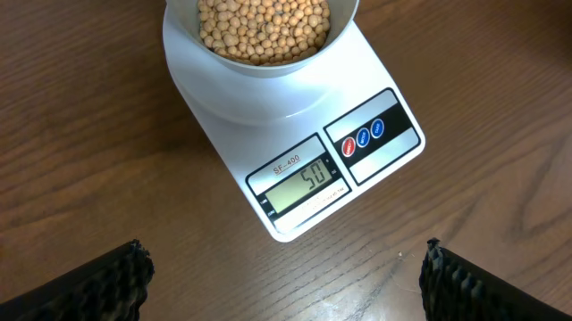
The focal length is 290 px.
Straight-line range from the fingertips to the scale at pixel (375, 76): 0.190m.
